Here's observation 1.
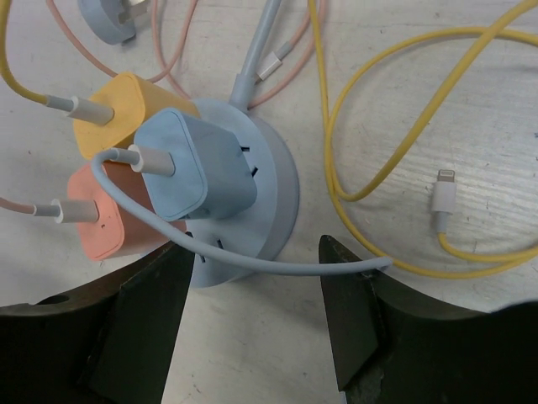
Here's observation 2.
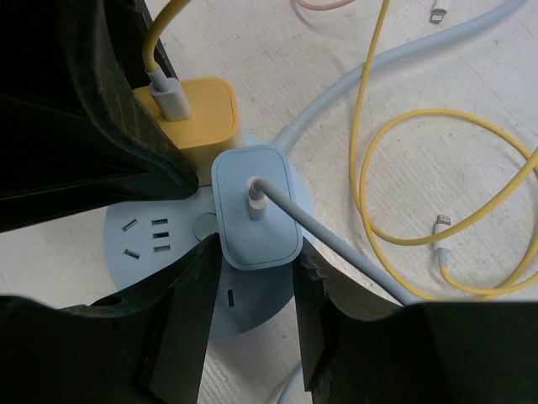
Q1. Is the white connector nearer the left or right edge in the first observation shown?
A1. right

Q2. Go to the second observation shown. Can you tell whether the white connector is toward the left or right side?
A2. left

